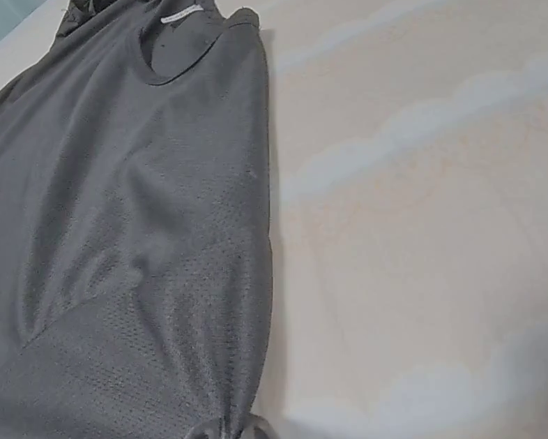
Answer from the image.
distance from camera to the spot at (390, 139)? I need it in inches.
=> About 4.6 in.
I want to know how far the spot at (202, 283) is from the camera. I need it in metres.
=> Around 0.106 m.
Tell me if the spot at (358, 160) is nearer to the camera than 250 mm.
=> Yep
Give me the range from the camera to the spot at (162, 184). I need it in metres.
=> It's about 0.144 m away.
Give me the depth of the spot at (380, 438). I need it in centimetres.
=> Roughly 7.9 cm.
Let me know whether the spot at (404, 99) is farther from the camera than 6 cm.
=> Yep
